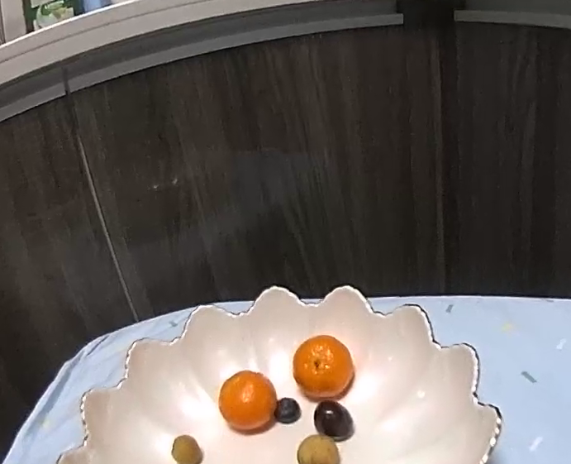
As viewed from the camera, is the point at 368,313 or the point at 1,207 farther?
the point at 1,207

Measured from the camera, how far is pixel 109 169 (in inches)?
21.31

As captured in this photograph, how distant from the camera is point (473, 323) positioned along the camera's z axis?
437 mm

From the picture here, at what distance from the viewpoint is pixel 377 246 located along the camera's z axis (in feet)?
2.289

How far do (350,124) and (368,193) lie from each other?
98 mm

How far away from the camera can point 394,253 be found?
71.1cm

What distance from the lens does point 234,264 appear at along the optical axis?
2.075ft

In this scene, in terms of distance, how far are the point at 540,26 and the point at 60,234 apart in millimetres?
548

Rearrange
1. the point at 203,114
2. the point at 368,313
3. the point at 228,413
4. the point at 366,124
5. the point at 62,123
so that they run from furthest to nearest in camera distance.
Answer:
the point at 366,124, the point at 203,114, the point at 62,123, the point at 368,313, the point at 228,413

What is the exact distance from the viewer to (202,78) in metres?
0.544

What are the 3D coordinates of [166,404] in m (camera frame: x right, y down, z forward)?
(-0.099, 0.129, 0.381)

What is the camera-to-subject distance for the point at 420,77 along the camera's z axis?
0.631 m

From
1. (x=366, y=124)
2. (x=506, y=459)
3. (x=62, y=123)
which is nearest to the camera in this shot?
(x=506, y=459)

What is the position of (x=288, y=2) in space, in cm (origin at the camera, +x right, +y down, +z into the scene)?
(-0.9, -25.4, 52.5)

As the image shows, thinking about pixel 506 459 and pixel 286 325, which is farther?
pixel 286 325

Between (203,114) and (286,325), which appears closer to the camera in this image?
(286,325)

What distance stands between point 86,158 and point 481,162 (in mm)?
462

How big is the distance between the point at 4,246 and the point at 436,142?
1.833 feet

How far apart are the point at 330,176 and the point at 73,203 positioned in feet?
1.015

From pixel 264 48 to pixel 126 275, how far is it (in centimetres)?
29.9

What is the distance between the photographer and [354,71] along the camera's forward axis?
0.600 metres

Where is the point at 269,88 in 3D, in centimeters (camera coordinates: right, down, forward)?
(-2.4, -16.6, 57.4)

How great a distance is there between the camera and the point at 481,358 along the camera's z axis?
0.394 meters
